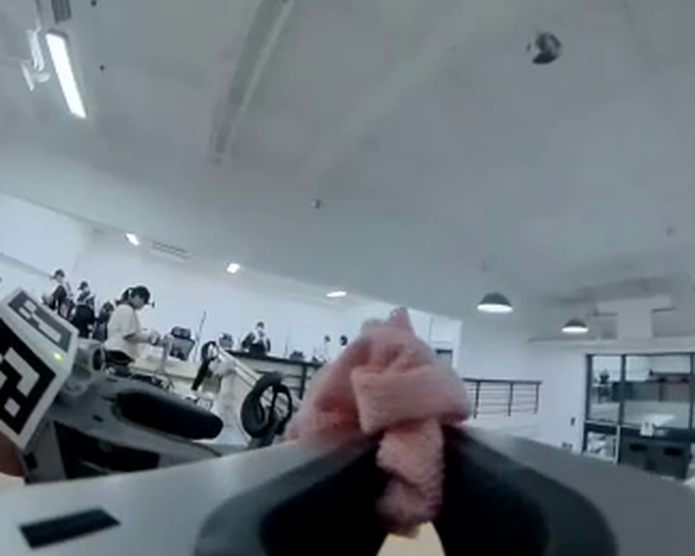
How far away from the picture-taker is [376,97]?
2830 mm

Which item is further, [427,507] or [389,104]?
[389,104]

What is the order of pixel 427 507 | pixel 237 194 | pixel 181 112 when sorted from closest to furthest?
pixel 427 507 → pixel 181 112 → pixel 237 194

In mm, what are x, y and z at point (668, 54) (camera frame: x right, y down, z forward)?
(2276, -1676, 1332)

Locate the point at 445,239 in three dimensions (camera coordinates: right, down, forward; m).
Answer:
(1.515, -0.605, 4.870)

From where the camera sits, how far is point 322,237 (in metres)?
4.534

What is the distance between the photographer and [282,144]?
3.816 metres

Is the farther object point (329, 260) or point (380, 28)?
point (329, 260)

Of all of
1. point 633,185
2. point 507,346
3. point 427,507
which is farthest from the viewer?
point 507,346

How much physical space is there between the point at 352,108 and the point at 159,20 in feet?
6.465

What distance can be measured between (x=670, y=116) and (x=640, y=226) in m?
1.736

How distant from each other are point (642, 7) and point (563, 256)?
3.642 m

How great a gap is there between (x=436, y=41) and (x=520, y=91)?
2.740 feet

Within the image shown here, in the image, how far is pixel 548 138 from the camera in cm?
254.5

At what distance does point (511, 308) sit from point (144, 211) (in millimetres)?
5119

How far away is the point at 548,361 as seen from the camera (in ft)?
18.290

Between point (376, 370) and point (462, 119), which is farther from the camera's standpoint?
point (462, 119)

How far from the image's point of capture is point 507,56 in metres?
2.001

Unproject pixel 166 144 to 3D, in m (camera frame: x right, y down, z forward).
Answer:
(-2.414, -1.674, 3.921)

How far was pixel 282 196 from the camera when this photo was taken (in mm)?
4334

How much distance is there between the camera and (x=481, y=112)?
2.590 meters

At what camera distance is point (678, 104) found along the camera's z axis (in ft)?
5.205

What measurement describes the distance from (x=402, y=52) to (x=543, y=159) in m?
1.790
